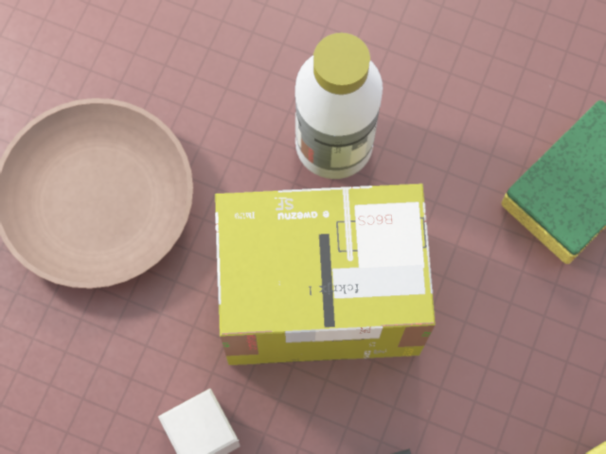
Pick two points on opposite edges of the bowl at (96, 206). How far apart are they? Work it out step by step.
Physical size ≈ 11.8 cm
Endpoints: (96, 98), (96, 287)
Apparent size = 287 - 98 = 189 px
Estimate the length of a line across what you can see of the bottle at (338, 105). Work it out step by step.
Physical size ≈ 4.7 cm
Endpoints: (295, 105), (380, 105)
Apparent size = 380 - 295 = 85 px
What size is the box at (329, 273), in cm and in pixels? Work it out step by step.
Physical size ≈ 11.1 cm
Endpoints: (219, 279), (429, 269)
Apparent size = √((429 - 219)² + (279 - 269)²) = 210 px
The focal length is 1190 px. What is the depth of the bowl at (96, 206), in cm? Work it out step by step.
Distance = focal length · physical size / apparent size = 1190 · 11.8 / 189 = 74.3 cm
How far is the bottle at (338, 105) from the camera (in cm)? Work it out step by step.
Distance = focal length · physical size / apparent size = 1190 · 4.7 / 85 = 65.8 cm
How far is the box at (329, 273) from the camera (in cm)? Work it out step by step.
Distance = focal length · physical size / apparent size = 1190 · 11.1 / 210 = 62.9 cm
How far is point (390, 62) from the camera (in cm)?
75.7
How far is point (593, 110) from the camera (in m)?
0.720
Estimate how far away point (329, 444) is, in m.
0.686
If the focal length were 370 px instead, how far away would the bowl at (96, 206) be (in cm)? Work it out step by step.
Distance = focal length · physical size / apparent size = 370 · 11.8 / 189 = 23.1 cm
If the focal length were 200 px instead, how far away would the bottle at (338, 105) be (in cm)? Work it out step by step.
Distance = focal length · physical size / apparent size = 200 · 4.7 / 85 = 11.1 cm
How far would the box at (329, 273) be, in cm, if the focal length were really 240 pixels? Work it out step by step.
Distance = focal length · physical size / apparent size = 240 · 11.1 / 210 = 12.7 cm
